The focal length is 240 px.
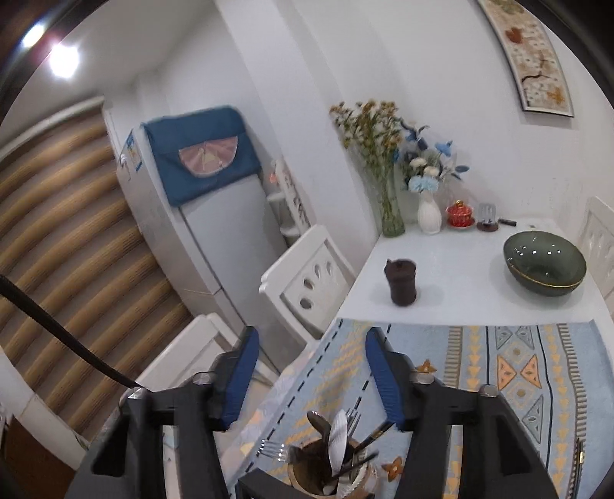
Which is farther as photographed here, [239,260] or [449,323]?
[239,260]

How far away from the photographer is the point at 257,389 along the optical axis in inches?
22.38

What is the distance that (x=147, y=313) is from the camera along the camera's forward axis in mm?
1200

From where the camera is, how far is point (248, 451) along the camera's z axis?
0.33 metres

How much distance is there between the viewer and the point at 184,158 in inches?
30.09

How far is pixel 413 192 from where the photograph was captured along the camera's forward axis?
2.638 feet

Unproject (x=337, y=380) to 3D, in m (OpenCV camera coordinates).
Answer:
(0.057, 0.213, 0.430)

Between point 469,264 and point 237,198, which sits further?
point 237,198

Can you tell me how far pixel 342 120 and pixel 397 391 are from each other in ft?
2.62

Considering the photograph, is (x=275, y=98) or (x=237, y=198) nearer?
(x=275, y=98)

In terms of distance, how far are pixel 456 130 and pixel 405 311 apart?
665 millimetres

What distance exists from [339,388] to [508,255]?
521 mm

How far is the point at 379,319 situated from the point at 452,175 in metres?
0.61

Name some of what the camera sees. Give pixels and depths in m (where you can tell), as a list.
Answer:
- white table (460, 261): 0.601 m
- dark lidded pot (401, 281): 0.510 m
- white spoon (338, 433)
- fridge (214, 230): 0.942 m
- fork (274, 449)
- green bowl (544, 268)

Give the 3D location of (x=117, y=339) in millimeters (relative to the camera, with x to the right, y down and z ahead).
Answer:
(-1133, 397, 1022)

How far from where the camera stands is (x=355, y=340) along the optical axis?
0.51 m

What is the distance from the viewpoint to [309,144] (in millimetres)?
745

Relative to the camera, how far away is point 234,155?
961mm
